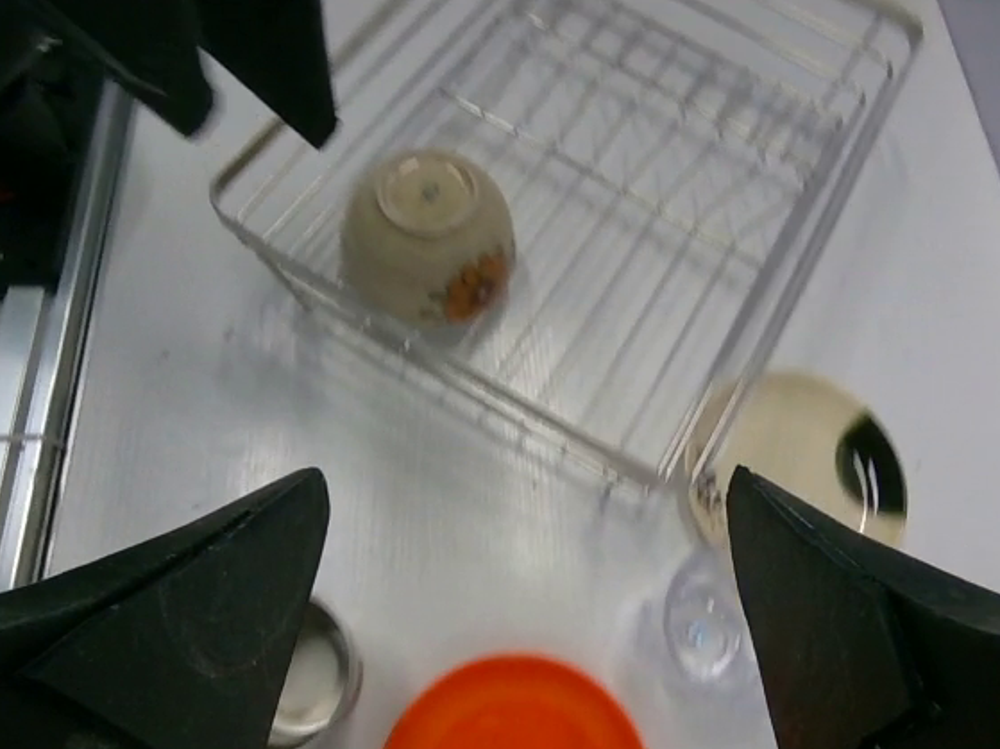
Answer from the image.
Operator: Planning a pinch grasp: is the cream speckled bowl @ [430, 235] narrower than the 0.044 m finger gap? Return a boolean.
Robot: False
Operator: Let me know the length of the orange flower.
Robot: ~0.051 m
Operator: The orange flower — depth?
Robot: ~0.437 m
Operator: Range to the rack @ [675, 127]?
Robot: ~0.584 m
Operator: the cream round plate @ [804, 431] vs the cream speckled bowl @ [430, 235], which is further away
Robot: The cream round plate
